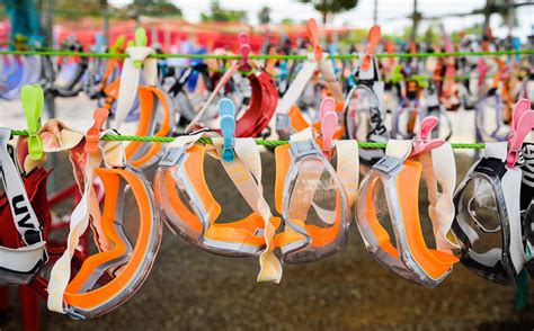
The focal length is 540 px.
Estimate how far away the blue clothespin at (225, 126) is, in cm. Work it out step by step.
Edge pixels: (227, 97), (227, 162)
Physical size ≈ 8.0 cm
Apparent size = 162 − 97 = 65 px
Depth = focal length × physical size / apparent size = 540 × 8.0 / 65 = 66.5 cm
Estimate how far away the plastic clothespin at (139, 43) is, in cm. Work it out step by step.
Edge pixels: (142, 27), (137, 67)
Physical size ≈ 8.8 cm
Apparent size = √((142 − 137)² + (67 − 27)²) = 40 px
Depth = focal length × physical size / apparent size = 540 × 8.8 / 40 = 118.8 cm
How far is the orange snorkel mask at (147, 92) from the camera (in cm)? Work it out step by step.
Edge pixels: (144, 28), (126, 160)
Physical size ≈ 27.8 cm
Apparent size = √((144 − 126)² + (160 − 28)²) = 133 px
Depth = focal length × physical size / apparent size = 540 × 27.8 / 133 = 112.9 cm
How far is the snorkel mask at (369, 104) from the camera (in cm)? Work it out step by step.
Edge pixels: (369, 29), (379, 159)
Physical size ≈ 27.5 cm
Apparent size = √((379 − 369)² + (159 − 29)²) = 130 px
Depth = focal length × physical size / apparent size = 540 × 27.5 / 130 = 114.2 cm
